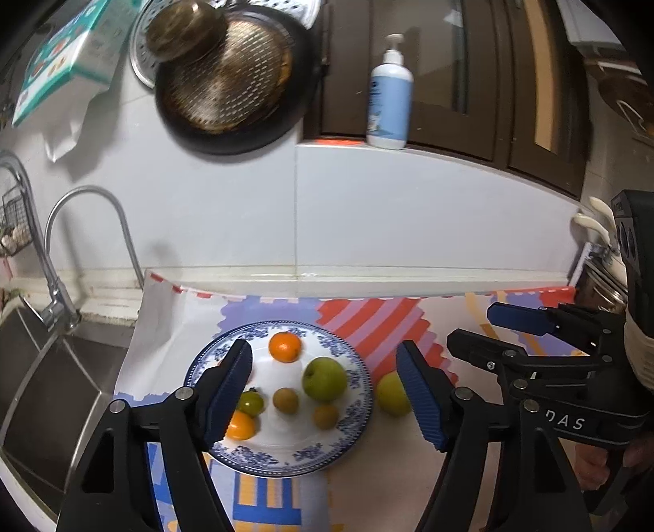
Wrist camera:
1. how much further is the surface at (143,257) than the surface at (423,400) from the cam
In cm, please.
28 centimeters
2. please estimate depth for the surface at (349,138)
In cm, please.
36 centimeters
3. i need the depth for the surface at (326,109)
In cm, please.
34 centimeters
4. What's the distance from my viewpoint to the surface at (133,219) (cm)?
33 centimeters
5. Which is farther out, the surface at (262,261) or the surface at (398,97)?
the surface at (262,261)
